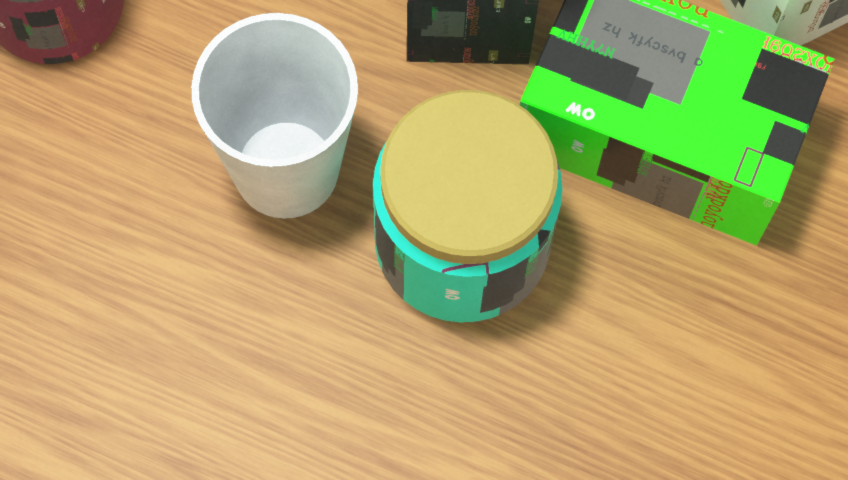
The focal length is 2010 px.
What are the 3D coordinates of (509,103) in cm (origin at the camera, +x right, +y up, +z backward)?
(3.7, 5.9, -87.4)

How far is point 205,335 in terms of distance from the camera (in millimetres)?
939

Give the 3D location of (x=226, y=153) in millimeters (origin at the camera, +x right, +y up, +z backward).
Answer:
(-85, 37, -865)

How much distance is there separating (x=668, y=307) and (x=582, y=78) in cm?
11.8

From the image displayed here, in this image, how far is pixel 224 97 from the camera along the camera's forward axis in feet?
3.001

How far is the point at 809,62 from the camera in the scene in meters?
0.920

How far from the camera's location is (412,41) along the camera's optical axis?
3.154ft

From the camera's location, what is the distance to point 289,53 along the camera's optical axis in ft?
2.983

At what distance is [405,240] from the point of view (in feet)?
2.857

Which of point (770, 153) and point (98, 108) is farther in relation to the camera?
point (98, 108)

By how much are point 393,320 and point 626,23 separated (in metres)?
0.175

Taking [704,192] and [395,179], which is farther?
[704,192]

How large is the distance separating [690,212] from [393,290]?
0.477 feet

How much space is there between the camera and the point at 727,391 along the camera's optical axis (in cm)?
93.3

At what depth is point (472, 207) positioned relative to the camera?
859 mm

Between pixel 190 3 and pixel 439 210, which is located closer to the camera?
pixel 439 210

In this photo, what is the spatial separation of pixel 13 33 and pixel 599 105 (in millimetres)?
278
